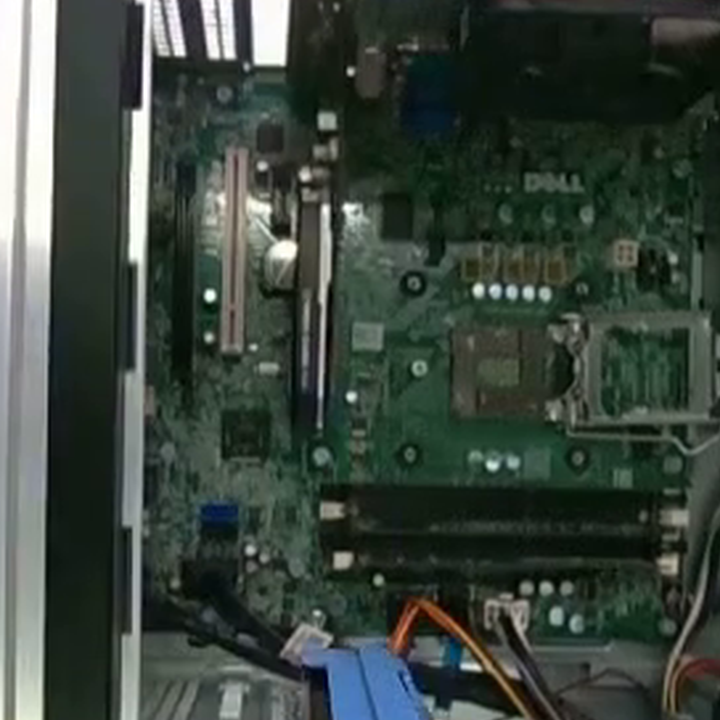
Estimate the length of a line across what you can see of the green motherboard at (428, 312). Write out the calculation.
Real size ≈ 19.9 cm
Edges: (419, 591), (435, 139)
Size in pixels = √((435 - 419)² + (591 - 139)²) = 452 px
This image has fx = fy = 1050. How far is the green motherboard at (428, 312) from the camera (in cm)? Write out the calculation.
Depth = focal length × real size / size in pixels = 1050 × 19.9 / 452 = 46.2 cm
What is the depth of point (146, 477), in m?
0.450
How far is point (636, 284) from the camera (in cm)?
46.6
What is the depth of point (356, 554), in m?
0.450
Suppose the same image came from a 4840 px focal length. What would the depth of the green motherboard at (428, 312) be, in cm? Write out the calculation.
Depth = focal length × real size / size in pixels = 4840 × 19.9 / 452 = 213.1 cm
